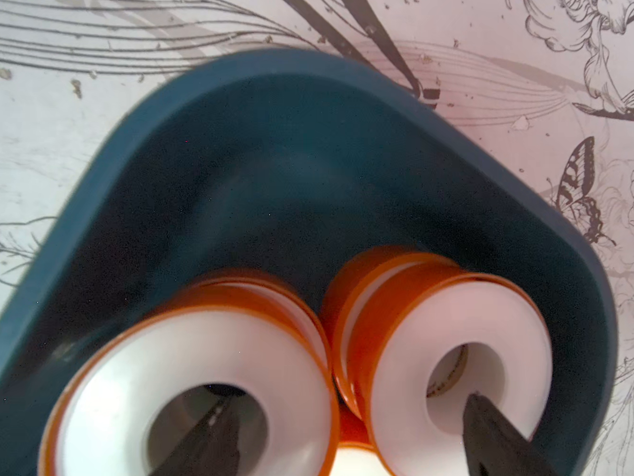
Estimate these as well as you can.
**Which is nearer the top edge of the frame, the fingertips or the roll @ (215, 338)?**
The roll @ (215, 338) is closer to the top edge than the fingertips.

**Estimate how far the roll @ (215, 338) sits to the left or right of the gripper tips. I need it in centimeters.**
Approximately 4 centimeters to the left.

